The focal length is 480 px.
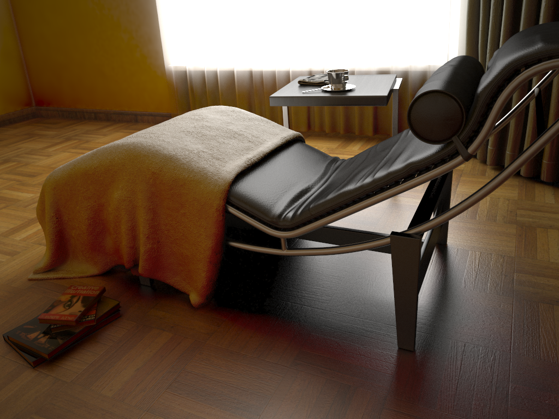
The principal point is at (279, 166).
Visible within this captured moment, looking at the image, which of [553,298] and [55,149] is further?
[55,149]

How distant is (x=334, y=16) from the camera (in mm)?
2972

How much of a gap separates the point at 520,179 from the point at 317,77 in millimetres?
1108

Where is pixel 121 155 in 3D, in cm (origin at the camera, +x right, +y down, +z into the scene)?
(-51, -3, 154)

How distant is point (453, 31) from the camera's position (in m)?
2.68

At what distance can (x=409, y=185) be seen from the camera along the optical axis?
1.17 m

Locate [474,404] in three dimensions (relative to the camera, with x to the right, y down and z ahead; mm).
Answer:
(450, 552, 1116)

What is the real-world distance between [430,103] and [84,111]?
3824 mm

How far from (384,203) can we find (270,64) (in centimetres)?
147

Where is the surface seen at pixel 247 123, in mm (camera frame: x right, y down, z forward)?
(-122, -165, 1845)

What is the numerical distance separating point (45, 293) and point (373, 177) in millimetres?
1223

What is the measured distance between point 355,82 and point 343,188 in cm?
105

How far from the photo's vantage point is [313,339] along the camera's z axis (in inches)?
53.8

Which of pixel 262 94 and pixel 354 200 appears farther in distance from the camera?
pixel 262 94

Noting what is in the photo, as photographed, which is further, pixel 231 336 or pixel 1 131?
pixel 1 131

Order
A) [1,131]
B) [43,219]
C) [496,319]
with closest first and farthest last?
[496,319] < [43,219] < [1,131]

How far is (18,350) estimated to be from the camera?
1.39m

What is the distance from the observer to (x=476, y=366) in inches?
48.3

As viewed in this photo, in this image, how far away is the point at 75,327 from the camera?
1419 mm

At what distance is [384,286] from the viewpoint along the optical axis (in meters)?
1.58

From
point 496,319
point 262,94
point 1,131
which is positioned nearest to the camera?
point 496,319

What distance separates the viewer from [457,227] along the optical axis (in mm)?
1928

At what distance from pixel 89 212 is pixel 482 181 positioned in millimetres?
1787
